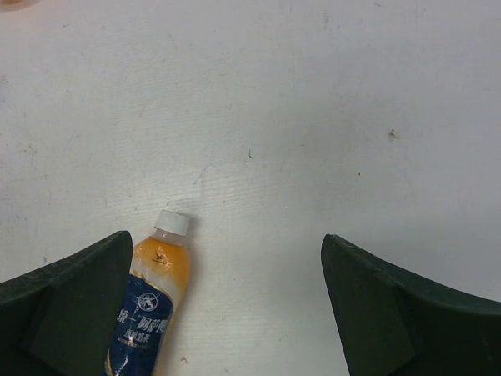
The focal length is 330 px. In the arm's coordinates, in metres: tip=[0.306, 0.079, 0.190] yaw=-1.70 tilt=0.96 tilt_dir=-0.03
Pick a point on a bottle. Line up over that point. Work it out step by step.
Bottle: pixel (155, 289)
Spot straight below the gripper: (253, 232)
Gap right in the image ≈ -0.084 m
Gap up in the image ≈ -0.051 m
Image right, in the arm's axes = (cos(yaw), sin(yaw)) = (cos(-1.70), sin(-1.70)) = (-0.129, -0.992)
Image up, in the arm's axes = (-sin(yaw), cos(yaw)) = (0.992, -0.129)
Move = gap right × image right + gap up × image up = -0.084 × (-0.129, -0.992) + (-0.051) × (0.992, -0.129) = (-0.040, 0.090) m
New position = tip + move = (0.306, 0.079) + (-0.040, 0.090) = (0.266, 0.169) m
Length of the move = √((-0.040)² + 0.090²) = 0.098 m
Lined up before moving (within 0.02 m)? 0.098 ≥ 0.02, so no
